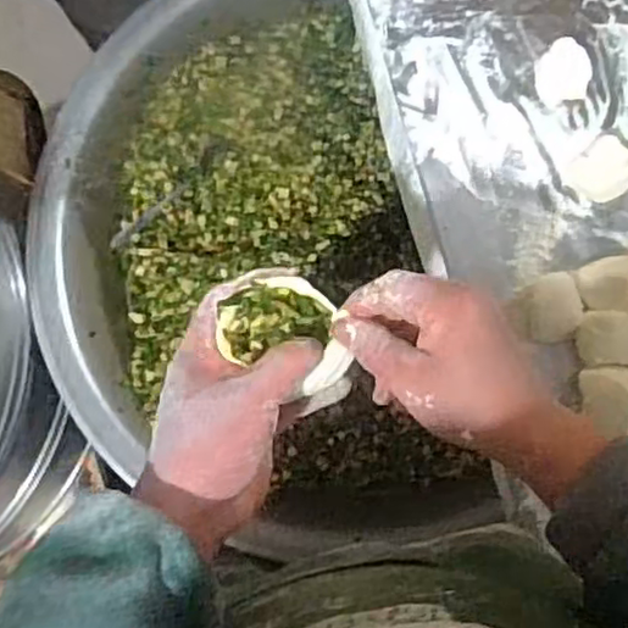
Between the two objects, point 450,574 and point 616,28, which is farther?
point 616,28

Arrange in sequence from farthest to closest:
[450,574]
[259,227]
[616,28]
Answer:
[259,227]
[616,28]
[450,574]

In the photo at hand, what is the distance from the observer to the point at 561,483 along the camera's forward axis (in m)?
0.41

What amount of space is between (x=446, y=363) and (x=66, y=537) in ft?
0.70

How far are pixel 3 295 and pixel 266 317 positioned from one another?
46.5 cm

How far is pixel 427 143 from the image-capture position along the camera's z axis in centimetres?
64.8

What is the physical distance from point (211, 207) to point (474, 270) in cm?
42.9

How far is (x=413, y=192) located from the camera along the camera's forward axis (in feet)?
2.20

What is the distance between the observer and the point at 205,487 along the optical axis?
42.9cm

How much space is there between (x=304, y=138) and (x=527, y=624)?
26.38 inches

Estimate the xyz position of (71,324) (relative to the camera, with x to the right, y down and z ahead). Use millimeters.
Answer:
(-243, 8, 888)

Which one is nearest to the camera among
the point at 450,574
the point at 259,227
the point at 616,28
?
the point at 450,574

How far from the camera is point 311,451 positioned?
87.4 centimetres

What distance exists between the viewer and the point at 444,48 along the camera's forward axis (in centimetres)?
65.6

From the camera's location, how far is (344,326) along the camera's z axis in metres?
0.47

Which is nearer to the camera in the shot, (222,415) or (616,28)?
(222,415)

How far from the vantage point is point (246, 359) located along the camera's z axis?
48.6cm

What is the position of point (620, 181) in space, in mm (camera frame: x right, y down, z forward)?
(255, -112, 599)

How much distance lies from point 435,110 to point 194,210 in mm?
401

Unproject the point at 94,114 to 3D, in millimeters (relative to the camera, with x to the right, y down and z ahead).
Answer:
(-229, -222, 908)

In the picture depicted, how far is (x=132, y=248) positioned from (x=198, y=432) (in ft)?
1.83

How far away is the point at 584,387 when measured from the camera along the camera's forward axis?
1.935 feet
